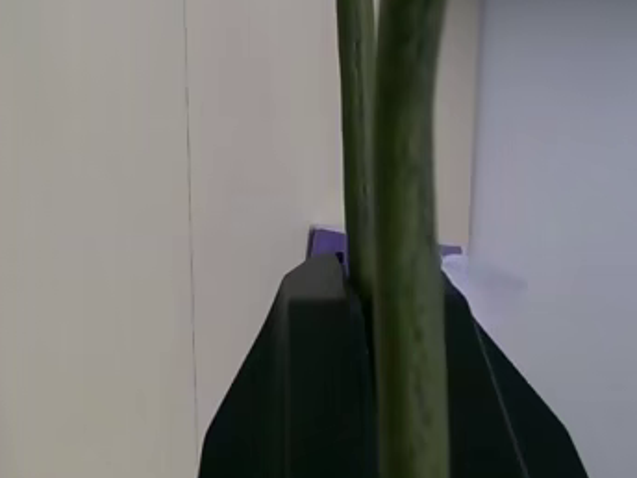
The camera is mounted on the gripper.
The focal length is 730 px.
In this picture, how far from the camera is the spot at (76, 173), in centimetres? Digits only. 23.9
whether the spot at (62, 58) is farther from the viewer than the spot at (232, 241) No.
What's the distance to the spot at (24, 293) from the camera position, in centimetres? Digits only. 22.6
